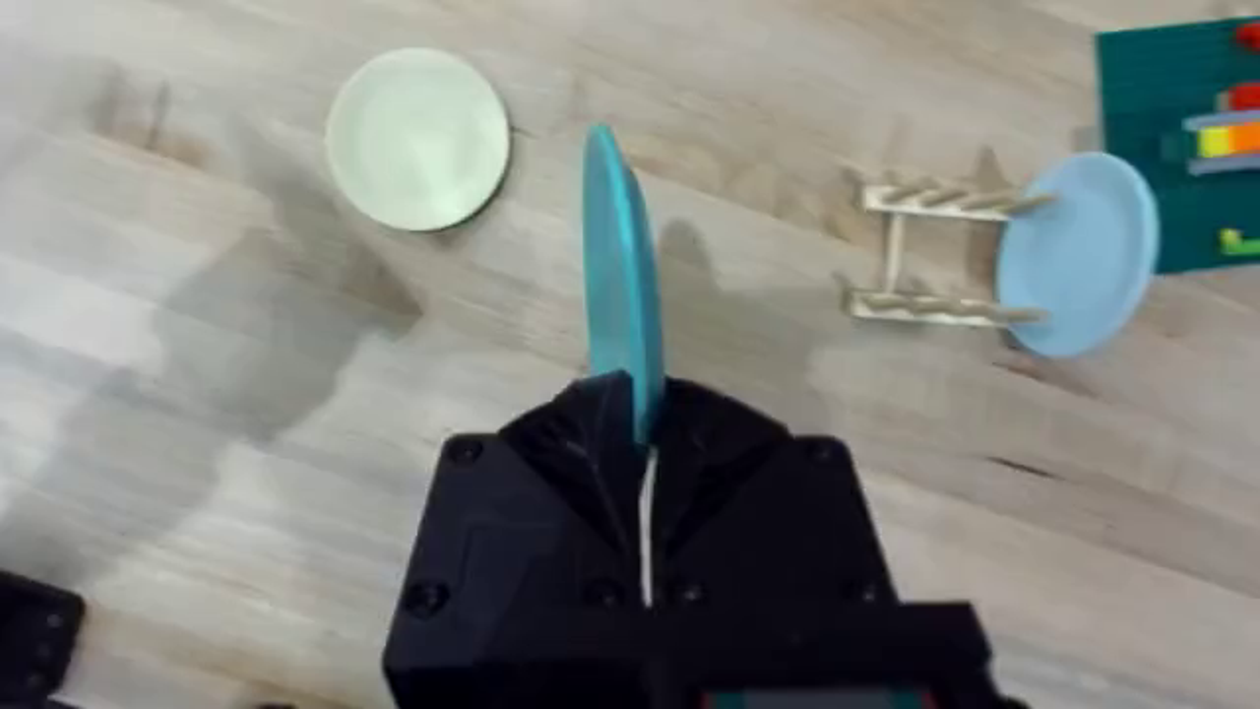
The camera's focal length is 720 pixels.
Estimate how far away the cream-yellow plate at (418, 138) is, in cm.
45.6
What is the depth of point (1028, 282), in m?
0.437
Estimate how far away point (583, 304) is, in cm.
46.6
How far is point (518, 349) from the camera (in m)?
0.468
